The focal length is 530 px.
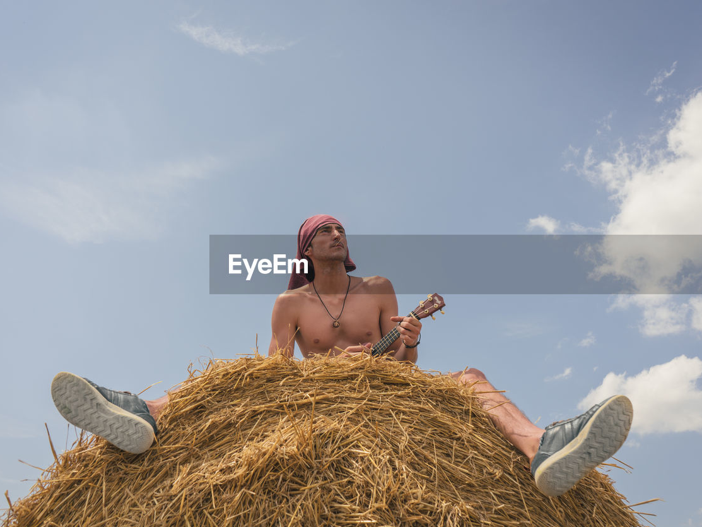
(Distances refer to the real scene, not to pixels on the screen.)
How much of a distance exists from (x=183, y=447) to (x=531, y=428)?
175cm

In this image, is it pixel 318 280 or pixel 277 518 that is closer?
pixel 277 518

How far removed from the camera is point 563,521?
2.56 m

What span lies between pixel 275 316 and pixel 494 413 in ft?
7.01

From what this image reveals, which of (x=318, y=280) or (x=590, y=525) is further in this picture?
(x=318, y=280)

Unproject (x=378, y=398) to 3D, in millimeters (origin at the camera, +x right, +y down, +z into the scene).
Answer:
(143, 701, 2782)

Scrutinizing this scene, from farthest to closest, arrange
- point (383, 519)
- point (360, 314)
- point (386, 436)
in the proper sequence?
1. point (360, 314)
2. point (386, 436)
3. point (383, 519)

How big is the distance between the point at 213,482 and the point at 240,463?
0.44ft

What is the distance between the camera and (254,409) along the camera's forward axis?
2691 millimetres

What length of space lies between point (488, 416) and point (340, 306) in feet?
5.89

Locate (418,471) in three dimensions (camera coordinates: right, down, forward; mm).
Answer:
(299, 926, 2389)

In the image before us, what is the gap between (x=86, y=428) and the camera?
249 cm

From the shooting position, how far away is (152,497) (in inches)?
93.2

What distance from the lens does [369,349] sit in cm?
357

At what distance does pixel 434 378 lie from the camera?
118 inches

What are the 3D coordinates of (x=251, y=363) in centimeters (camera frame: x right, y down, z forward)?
(-55, 56, 294)

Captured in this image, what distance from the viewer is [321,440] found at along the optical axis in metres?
2.37

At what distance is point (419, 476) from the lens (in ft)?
7.73

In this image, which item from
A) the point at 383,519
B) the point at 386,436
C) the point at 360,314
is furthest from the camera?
the point at 360,314

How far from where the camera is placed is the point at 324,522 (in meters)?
2.14

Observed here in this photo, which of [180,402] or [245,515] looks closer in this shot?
[245,515]

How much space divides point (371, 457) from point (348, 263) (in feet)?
9.16

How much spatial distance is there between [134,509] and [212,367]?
82 centimetres
